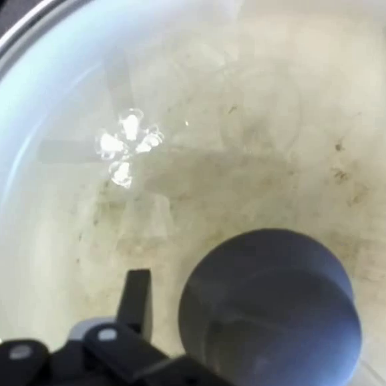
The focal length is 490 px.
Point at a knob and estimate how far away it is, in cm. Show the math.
Position in the image: (265, 300)
Opposite edges: (178, 314), (356, 311)
Apparent span = √((356 - 178)² + (314 - 311)²) = 178 px
Real span ≈ 6.1 cm
Distance = focal length × real span / apparent span = 490 × 6.1 / 178 = 16.8 cm
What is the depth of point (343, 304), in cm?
16.4
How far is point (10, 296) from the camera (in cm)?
25.5
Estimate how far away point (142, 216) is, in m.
0.264
